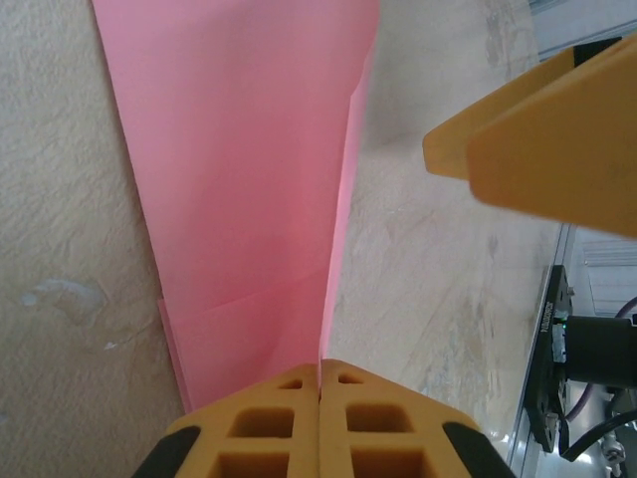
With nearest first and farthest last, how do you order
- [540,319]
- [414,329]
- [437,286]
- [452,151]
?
[452,151] → [414,329] → [437,286] → [540,319]

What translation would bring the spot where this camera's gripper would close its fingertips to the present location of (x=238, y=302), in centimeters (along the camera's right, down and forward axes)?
(-2.3, -1.6, 1.7)

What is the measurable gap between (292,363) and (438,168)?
9.4cm

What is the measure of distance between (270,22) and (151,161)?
0.223 ft

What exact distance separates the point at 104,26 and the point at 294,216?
72 millimetres

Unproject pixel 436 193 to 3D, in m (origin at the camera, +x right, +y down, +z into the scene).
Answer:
(0.068, -0.024, 0.216)

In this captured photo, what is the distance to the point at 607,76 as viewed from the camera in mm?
61

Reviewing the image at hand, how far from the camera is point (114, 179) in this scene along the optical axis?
0.087 metres

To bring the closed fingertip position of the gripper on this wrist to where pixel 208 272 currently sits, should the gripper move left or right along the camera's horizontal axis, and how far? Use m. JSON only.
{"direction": "left", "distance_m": 0.029}

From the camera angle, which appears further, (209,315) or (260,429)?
(209,315)

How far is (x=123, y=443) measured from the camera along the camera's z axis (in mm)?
84

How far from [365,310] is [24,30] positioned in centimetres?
13.3

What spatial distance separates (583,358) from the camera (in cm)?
34.9

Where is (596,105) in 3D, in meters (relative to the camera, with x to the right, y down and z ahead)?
(0.046, -0.022, 0.063)

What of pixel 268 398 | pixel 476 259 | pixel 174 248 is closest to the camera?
pixel 268 398

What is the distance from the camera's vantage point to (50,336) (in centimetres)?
7.6

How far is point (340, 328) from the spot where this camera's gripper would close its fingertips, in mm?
51

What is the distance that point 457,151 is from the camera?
15.2 cm

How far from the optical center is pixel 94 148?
0.277ft

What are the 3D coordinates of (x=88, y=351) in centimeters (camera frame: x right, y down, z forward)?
(-4.7, 2.4, 8.0)

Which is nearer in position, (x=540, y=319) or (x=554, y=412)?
(x=554, y=412)

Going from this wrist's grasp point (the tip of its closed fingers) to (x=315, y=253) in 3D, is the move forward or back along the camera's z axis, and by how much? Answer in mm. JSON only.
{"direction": "forward", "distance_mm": 43}

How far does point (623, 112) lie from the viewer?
61 mm

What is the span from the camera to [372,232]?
165 mm

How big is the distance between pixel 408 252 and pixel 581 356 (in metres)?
0.276

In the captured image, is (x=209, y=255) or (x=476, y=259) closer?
(x=209, y=255)

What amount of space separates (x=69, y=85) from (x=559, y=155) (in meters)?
0.099
